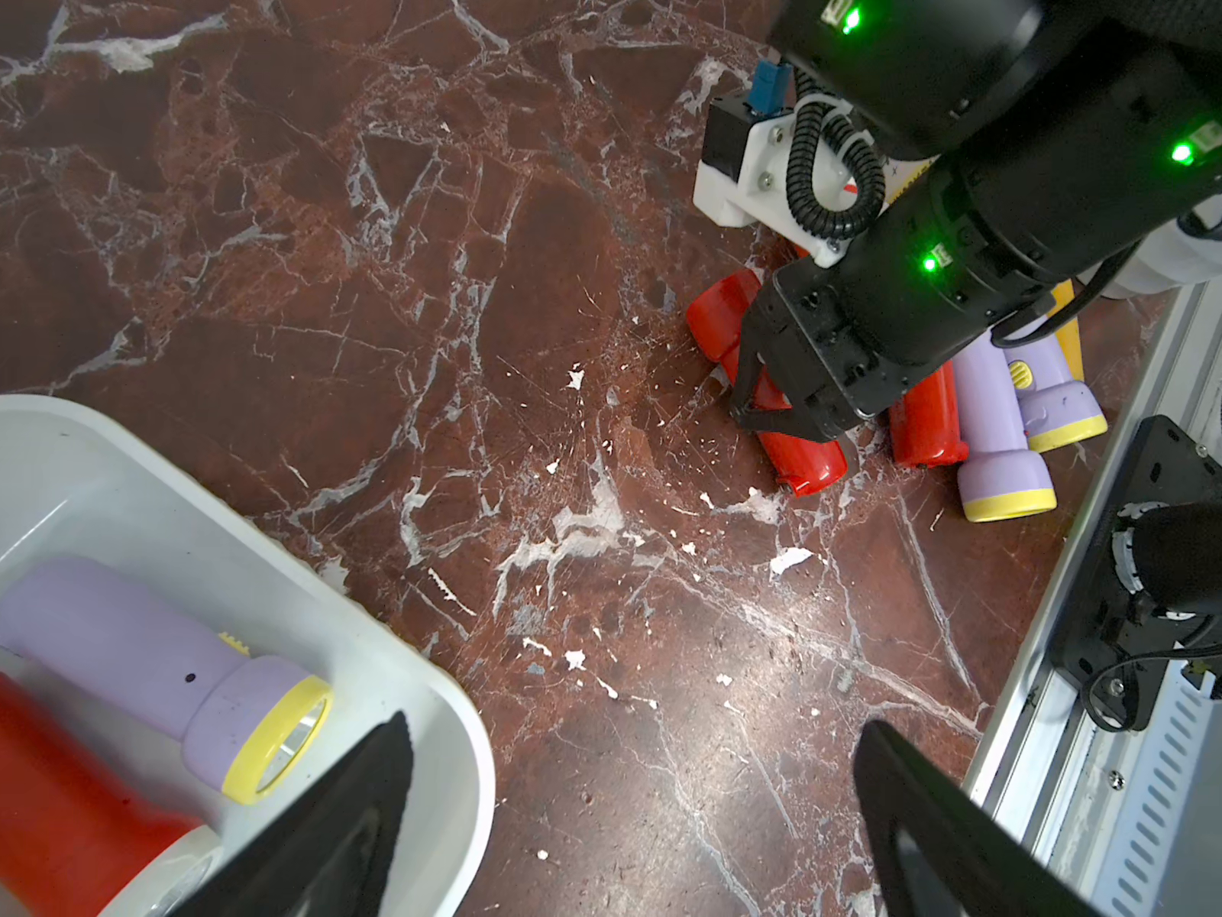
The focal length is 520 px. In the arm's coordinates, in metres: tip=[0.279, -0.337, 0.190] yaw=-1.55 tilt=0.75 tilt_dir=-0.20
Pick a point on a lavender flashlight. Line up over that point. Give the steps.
Lavender flashlight: at (78, 619)
Where the gripper would land: (561, 653)
Gap right in the picture ≈ -0.189 m
Gap up in the picture ≈ 0.018 m
Picture right, in the arm's axes = (cos(yaw), sin(yaw)) = (cos(-1.55), sin(-1.55)) = (0.021, -1.000)
Picture up, in the arm's axes = (-sin(yaw), cos(yaw)) = (1.000, 0.021)
Move = gap right × picture right + gap up × picture up = -0.189 × (0.021, -1.000) + 0.018 × (1.000, 0.021) = (0.014, 0.189) m
Target = tip + move = (0.279, -0.337) + (0.014, 0.189) = (0.293, -0.148) m
Distance to move = √(0.014² + 0.189²) = 0.190 m
Lined up before the move (within 0.02 m)? 0.190 ≥ 0.02, so no
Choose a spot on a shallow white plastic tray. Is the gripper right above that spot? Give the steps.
Shallow white plastic tray: at (32, 482)
Where the gripper would land: (561, 653)
Gap right in the picture ≈ -0.224 m
Gap up in the picture ≈ 0.069 m
Picture right, in the arm's axes = (cos(yaw), sin(yaw)) = (cos(-1.55), sin(-1.55)) = (0.021, -1.000)
Picture up, in the arm's axes = (-sin(yaw), cos(yaw)) = (1.000, 0.021)
Move = gap right × picture right + gap up × picture up = -0.224 × (0.021, -1.000) + 0.069 × (1.000, 0.021) = (0.064, 0.225) m
Target = tip + move = (0.279, -0.337) + (0.064, 0.225) = (0.343, -0.112) m
Distance to move = √(0.064² + 0.225²) = 0.234 m
Lined up (within 0.02 m)? 0.234 ≥ 0.02, so no
